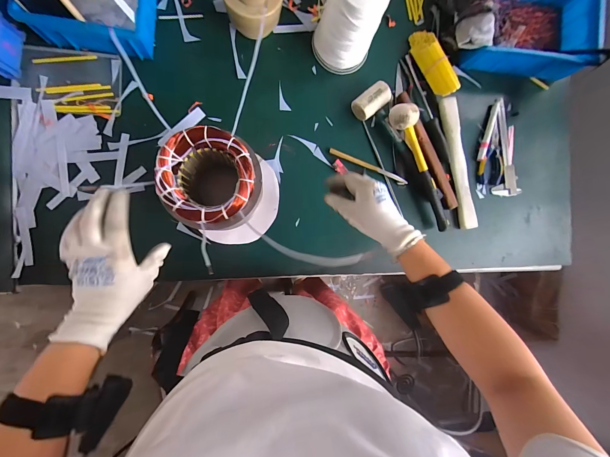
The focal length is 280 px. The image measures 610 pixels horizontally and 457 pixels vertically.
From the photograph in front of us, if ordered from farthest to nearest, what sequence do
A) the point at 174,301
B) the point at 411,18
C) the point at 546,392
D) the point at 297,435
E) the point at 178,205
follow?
the point at 174,301 > the point at 411,18 > the point at 178,205 > the point at 546,392 > the point at 297,435

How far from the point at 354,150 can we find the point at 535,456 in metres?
0.540

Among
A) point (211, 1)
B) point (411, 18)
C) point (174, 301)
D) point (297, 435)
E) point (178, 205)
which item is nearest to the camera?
point (297, 435)

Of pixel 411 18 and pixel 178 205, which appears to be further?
pixel 411 18

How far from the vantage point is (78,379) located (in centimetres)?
29.4

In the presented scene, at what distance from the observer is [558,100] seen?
69.7 cm

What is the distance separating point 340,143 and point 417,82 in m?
0.225

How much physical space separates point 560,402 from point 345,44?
0.631 m

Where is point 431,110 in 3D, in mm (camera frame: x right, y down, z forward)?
(287, -268, 631)

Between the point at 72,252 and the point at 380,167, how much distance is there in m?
0.559

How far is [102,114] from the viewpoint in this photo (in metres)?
0.541

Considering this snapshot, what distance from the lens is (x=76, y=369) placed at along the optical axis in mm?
296

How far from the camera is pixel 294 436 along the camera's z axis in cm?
18.3

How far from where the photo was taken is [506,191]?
666mm

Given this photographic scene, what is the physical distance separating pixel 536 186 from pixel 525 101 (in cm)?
23.0

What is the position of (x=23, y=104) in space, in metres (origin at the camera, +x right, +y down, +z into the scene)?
(-0.524, -0.231, 0.518)

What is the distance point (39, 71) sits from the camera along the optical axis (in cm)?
53.3

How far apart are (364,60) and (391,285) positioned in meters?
0.513

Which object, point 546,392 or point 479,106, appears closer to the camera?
point 546,392

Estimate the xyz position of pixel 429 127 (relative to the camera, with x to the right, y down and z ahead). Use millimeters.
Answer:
(289, -236, 646)

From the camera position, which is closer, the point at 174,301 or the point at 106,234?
the point at 106,234

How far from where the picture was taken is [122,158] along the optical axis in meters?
0.551

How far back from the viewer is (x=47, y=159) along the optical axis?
0.528 m
